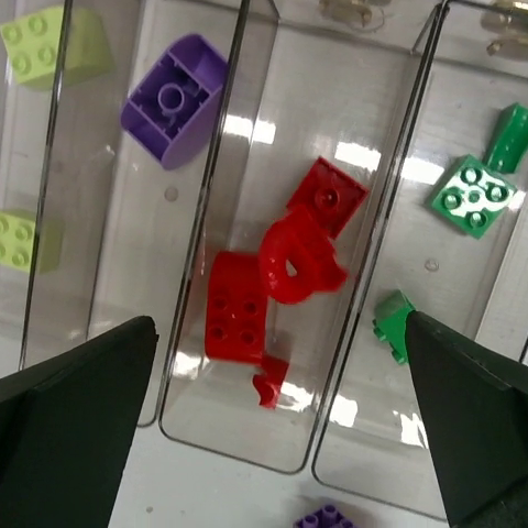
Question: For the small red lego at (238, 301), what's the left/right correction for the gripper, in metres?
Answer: 0.024 m to the left

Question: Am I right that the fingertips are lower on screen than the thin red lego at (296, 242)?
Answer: yes

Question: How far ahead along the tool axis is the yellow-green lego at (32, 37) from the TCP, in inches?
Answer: roughly 6.5 in

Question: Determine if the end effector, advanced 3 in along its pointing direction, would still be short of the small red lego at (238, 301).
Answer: no

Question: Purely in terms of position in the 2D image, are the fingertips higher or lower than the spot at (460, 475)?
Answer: higher

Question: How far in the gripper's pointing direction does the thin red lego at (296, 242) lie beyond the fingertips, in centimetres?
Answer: roughly 6.9 cm

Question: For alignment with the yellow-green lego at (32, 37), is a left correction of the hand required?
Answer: yes

